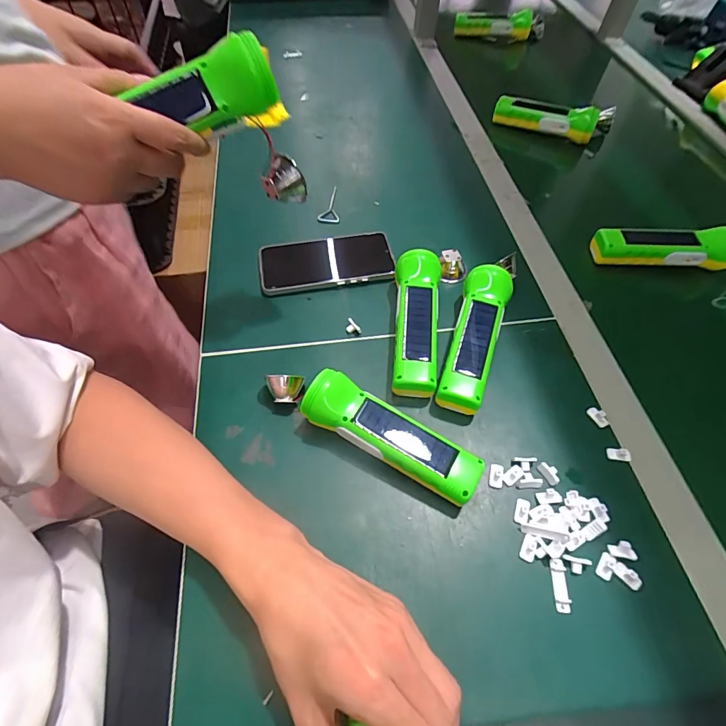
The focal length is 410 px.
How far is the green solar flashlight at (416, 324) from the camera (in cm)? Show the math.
Opposite edges: (418, 249), (414, 398)
Actual size ≈ 15.7 cm
Size in the image = √((418 - 414)² + (398 - 249)²) = 149 px
Distance = focal length × actual size / size in the image = 410 × 15.7 / 149 = 43.2 cm
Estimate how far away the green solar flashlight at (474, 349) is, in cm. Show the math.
Opposite edges: (494, 264), (453, 411)
Actual size ≈ 15.8 cm
Size in the image = √((494 - 453)² + (411 - 264)²) = 153 px
Distance = focal length × actual size / size in the image = 410 × 15.8 / 153 = 42.3 cm
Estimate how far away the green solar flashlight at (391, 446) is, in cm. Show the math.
Opposite edges: (307, 388), (478, 483)
Actual size ≈ 17.4 cm
Size in the image = √((478 - 307)² + (483 - 388)²) = 196 px
Distance = focal length × actual size / size in the image = 410 × 17.4 / 196 = 36.4 cm
